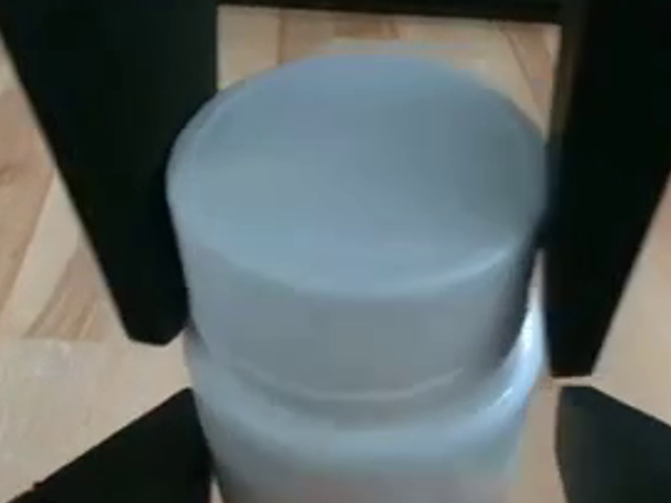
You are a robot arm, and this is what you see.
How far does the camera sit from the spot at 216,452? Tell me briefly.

0.087m.

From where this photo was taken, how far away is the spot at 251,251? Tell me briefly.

The spot at 251,251 sits about 0.065m away.

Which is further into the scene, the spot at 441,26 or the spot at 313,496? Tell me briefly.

It would be the spot at 441,26.

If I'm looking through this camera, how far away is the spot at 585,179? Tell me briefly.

Looks like 0.063m.

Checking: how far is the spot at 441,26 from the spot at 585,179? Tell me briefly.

Straight line: 0.467m.

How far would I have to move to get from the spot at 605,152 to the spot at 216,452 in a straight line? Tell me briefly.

I'd say 0.051m.

